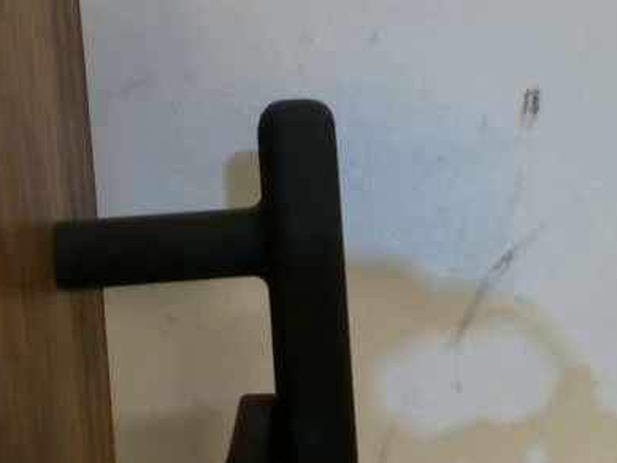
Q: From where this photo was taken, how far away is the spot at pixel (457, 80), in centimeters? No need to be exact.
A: 26
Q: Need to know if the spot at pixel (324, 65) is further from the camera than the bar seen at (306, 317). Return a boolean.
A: true
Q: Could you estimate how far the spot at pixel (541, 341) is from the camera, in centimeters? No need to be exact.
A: 26
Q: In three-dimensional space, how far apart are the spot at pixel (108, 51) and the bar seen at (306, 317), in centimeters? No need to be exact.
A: 11
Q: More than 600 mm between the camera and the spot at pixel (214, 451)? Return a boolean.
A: false
